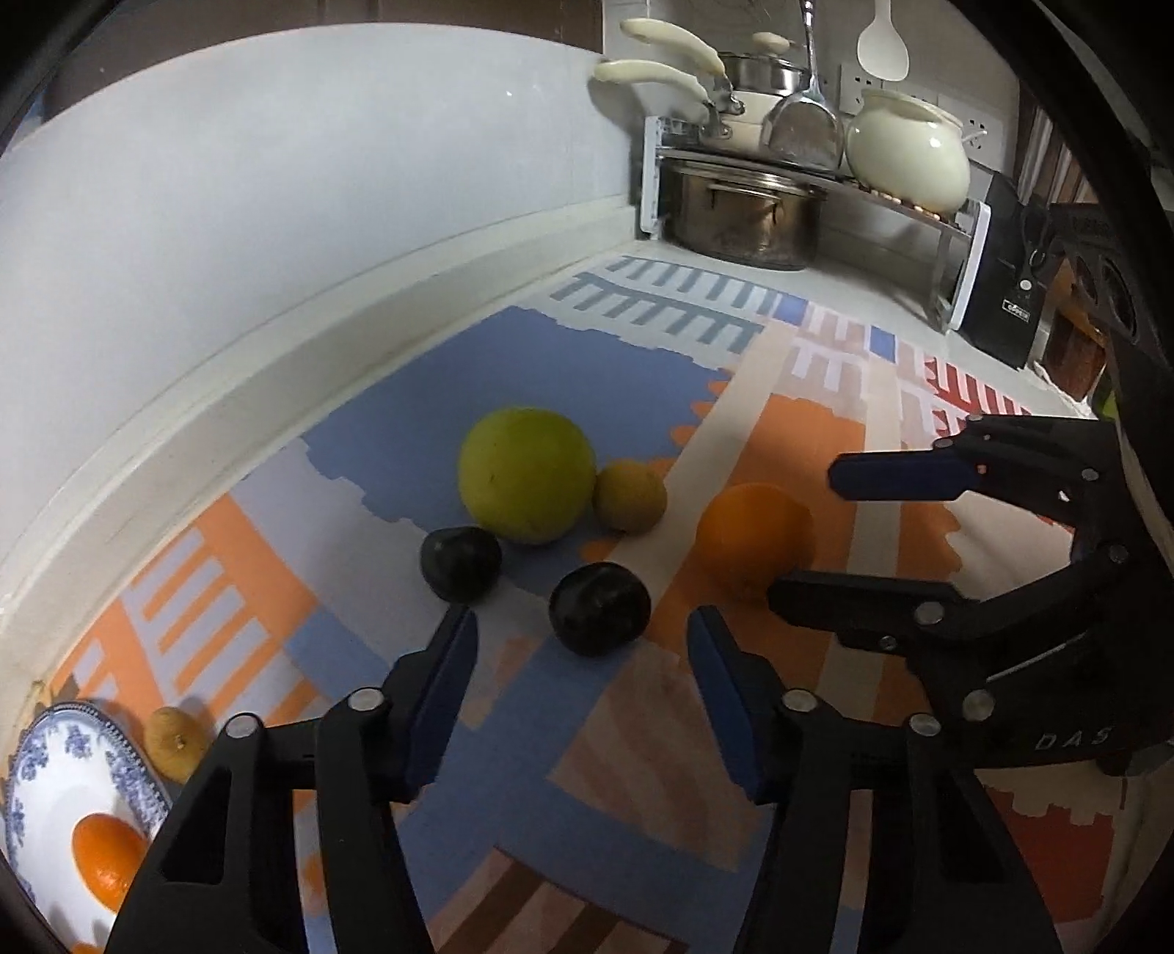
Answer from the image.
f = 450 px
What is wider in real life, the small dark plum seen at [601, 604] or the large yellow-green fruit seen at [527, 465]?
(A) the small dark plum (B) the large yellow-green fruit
B
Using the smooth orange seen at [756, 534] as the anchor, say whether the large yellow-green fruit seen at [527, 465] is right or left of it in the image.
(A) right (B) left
B
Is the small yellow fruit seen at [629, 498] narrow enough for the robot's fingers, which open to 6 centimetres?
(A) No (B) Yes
B
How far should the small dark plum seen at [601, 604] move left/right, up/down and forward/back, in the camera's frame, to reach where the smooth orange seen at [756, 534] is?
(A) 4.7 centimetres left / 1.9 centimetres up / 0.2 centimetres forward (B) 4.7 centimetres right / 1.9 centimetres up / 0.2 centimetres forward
B
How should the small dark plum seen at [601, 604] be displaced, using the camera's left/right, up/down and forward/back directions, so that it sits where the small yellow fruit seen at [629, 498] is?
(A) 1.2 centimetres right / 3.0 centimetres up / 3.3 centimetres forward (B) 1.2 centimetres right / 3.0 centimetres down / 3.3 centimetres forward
A
